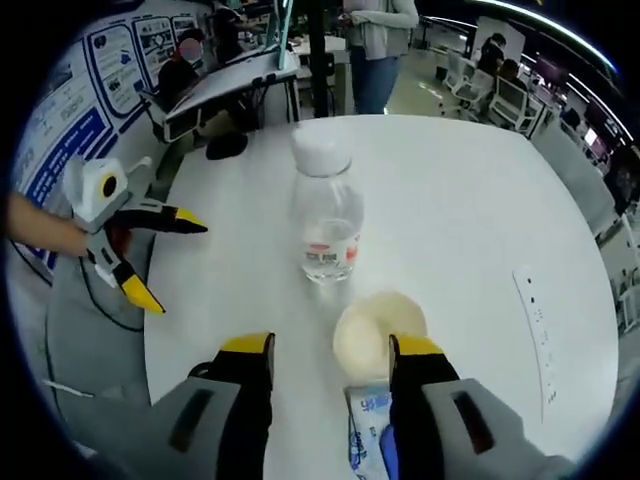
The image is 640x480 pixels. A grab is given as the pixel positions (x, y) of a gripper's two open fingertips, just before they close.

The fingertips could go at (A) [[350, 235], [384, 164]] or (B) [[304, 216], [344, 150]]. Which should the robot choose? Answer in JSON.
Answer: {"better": "B", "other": "misses"}

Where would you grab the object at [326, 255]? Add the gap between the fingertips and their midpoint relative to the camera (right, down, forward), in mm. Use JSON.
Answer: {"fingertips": [[260, 176], [383, 202]], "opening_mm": 77, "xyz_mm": [-8, -33, 118]}

